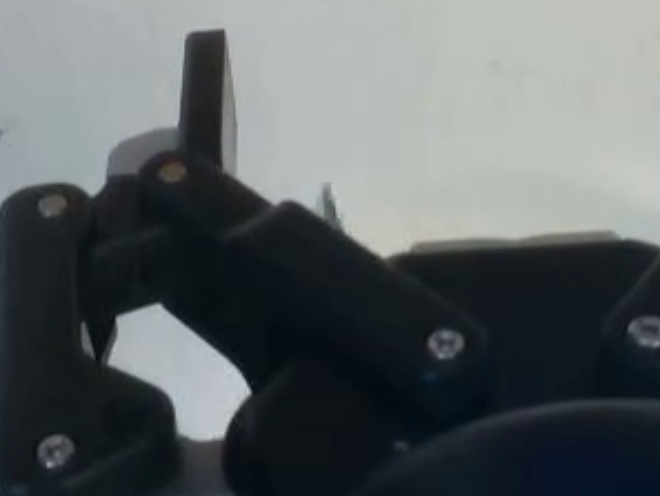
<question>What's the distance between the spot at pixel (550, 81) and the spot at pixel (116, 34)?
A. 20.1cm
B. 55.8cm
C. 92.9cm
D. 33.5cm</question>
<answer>A</answer>
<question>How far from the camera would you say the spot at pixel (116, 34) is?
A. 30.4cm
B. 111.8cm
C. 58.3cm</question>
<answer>C</answer>
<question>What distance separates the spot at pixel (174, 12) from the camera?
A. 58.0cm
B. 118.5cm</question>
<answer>A</answer>
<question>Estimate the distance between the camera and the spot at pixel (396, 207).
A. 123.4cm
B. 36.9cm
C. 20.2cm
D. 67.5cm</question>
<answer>D</answer>
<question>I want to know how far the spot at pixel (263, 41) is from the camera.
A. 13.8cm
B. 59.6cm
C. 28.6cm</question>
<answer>B</answer>
